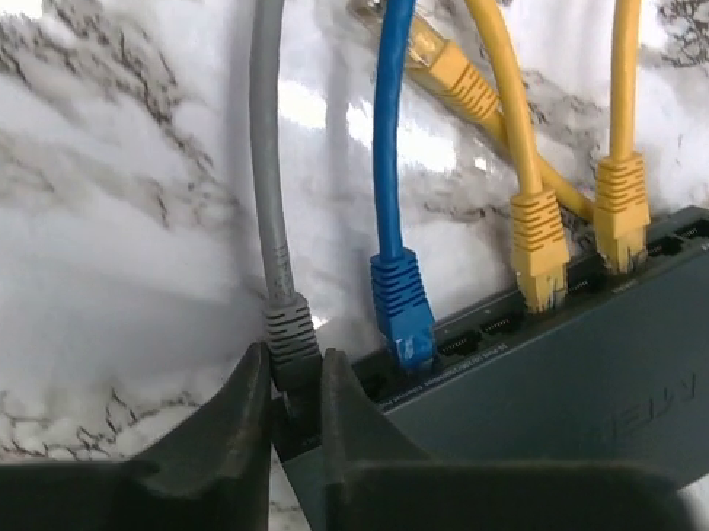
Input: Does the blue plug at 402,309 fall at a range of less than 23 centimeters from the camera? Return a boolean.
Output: True
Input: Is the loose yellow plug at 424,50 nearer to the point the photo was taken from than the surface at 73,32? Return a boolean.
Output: False
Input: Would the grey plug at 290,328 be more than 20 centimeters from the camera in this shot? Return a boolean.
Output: False
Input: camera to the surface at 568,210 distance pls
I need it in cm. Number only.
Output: 18
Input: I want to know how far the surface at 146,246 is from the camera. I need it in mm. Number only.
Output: 133
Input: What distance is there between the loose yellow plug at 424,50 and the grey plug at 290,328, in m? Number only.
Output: 0.07
